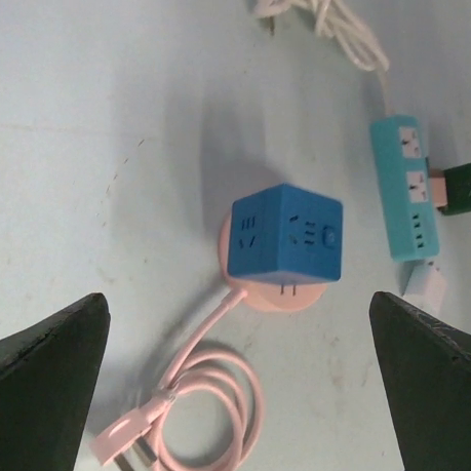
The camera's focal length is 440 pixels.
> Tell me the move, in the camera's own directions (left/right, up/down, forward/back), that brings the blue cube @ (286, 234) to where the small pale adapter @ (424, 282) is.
right by 168mm, down by 47mm, forward by 195mm
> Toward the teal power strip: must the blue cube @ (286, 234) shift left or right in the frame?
right
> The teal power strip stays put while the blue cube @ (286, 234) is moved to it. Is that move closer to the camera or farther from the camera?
farther
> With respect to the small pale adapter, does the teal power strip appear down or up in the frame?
up
